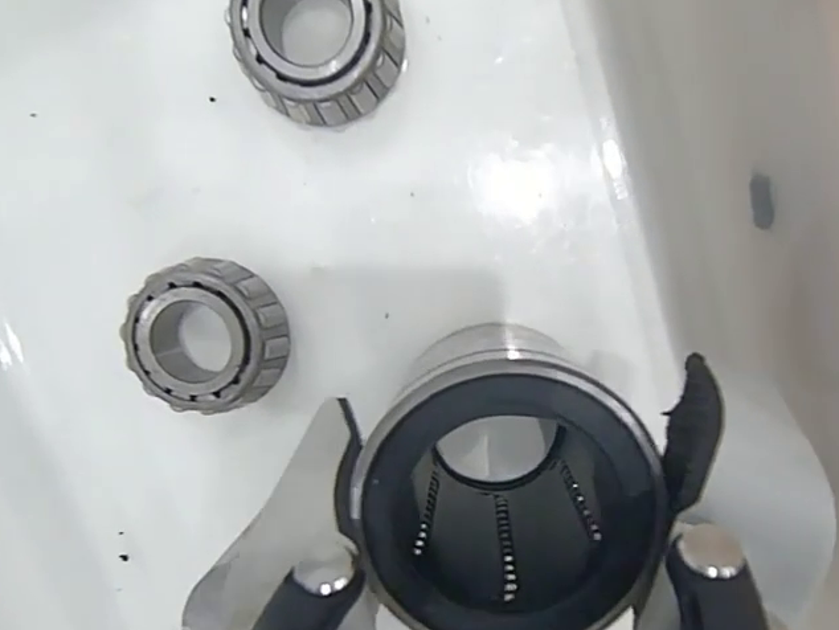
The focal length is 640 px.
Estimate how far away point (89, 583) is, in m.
0.175
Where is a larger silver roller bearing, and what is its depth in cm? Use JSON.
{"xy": [318, 24], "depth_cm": 14.3}
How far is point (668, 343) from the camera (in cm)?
16.1
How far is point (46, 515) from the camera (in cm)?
17.1
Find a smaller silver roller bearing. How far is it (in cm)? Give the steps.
Position in the image: (234, 348)
Edge pixels: (122, 335), (289, 335)
Size in the image = 289 - 122 = 167 px
Actual size ≈ 3.7 cm
Depth = focal length * actual size / size in the image = 640 * 3.7 / 167 = 14.2 cm
